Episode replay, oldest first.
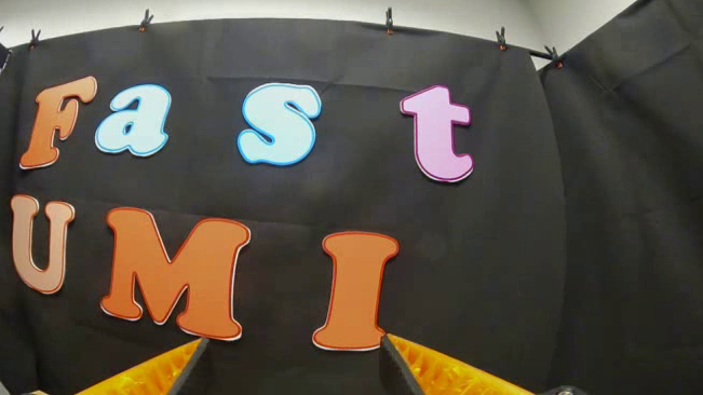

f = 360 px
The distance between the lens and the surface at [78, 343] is 59.5 centimeters.
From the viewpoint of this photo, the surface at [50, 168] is 67.5 centimeters away.
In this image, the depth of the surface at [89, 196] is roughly 67.9 centimeters.
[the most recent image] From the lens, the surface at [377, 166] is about 83.9 centimeters away.
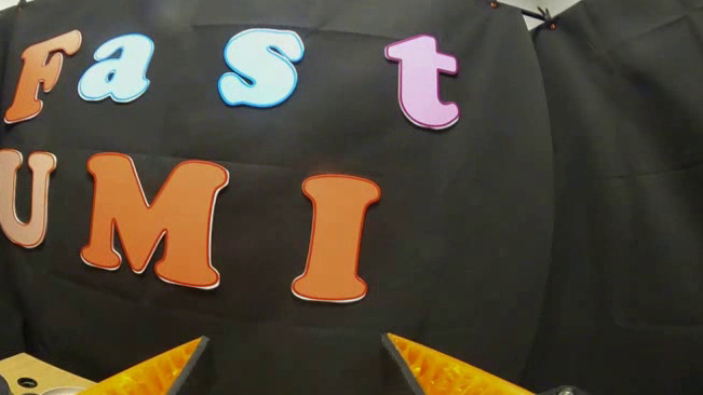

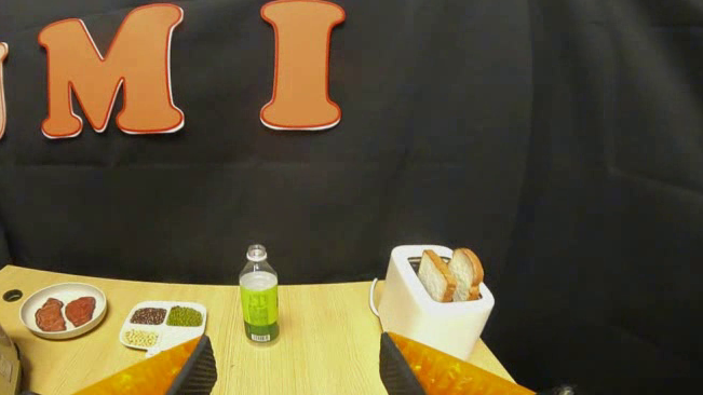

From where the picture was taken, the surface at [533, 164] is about 81.2 centimeters away.
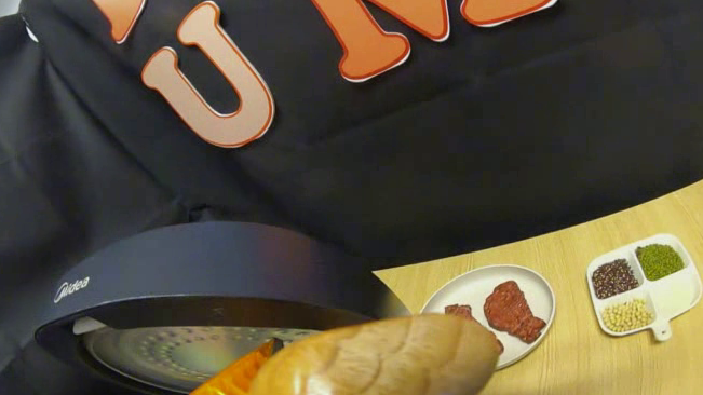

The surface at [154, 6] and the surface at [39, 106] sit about 46.5 centimeters from each other.
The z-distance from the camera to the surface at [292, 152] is 61.8 centimeters.
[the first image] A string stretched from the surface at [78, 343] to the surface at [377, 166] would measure 93.0 centimeters.
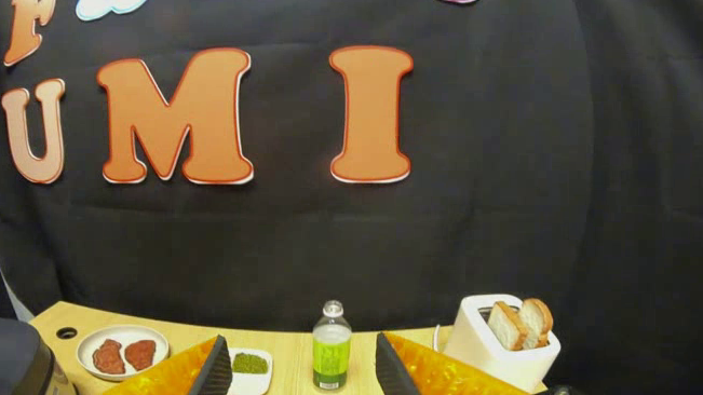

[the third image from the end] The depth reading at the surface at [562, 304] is 71.5 centimeters.
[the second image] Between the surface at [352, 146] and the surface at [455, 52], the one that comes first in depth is the surface at [352, 146].
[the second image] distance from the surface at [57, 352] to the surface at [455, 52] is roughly 150.6 centimeters
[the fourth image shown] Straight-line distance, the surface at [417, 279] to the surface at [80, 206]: 87.1 centimeters.
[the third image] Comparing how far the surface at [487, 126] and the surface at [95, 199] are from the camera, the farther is the surface at [487, 126].
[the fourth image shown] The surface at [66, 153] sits 65.5 centimeters from the camera.
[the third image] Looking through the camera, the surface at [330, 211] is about 76.4 centimeters away.
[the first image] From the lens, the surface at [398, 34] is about 109.7 centimeters away.
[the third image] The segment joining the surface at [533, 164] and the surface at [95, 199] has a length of 107.3 centimeters.
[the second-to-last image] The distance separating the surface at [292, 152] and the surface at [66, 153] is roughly 61.3 centimeters.
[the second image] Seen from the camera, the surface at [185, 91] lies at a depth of 72.2 centimeters.
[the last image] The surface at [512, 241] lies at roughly 76.9 centimeters from the camera.
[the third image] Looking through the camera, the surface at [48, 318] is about 45.4 centimeters away.
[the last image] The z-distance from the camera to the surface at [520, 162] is 73.5 centimeters.
